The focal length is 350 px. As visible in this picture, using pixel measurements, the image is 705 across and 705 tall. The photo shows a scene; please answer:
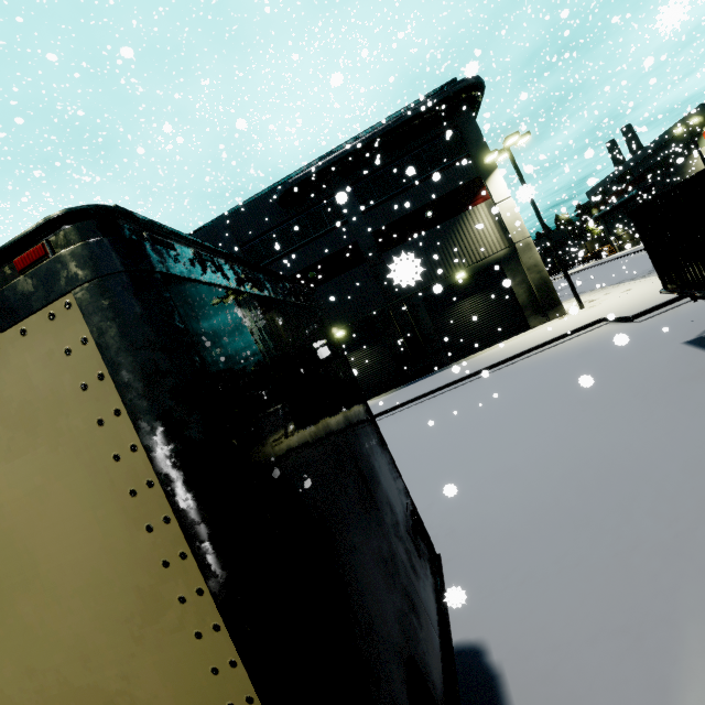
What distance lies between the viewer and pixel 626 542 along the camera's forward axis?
404 cm

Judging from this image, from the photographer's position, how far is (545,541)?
460 cm

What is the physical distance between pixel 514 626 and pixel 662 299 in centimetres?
1476

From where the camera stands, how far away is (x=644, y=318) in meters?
12.6

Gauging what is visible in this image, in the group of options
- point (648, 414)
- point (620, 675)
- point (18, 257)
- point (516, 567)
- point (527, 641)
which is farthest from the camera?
point (648, 414)

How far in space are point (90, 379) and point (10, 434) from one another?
365 mm

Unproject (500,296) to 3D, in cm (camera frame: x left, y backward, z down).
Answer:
(-887, -2109, -333)

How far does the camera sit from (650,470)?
5.00m

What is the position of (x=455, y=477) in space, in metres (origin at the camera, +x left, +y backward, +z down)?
(-2.19, -7.50, 2.66)

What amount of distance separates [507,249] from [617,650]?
20.6m

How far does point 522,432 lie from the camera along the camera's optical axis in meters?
8.15

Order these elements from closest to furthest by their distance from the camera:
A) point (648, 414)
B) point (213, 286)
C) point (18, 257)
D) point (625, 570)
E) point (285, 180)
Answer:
point (18, 257) < point (213, 286) < point (625, 570) < point (648, 414) < point (285, 180)

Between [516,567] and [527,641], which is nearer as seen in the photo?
[527,641]

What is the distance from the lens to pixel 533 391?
34.7 feet

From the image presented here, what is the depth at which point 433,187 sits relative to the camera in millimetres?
20969

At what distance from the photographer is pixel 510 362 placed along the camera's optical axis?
15359 mm

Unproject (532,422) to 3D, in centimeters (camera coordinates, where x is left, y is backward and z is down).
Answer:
(-432, -846, 168)

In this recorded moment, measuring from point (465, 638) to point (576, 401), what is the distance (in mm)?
6584

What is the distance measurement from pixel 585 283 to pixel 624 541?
37.5 meters

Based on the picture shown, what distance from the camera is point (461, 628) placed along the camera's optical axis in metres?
3.93

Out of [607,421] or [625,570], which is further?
[607,421]

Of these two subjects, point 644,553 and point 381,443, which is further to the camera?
point 644,553

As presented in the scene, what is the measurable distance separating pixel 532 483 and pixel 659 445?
194cm
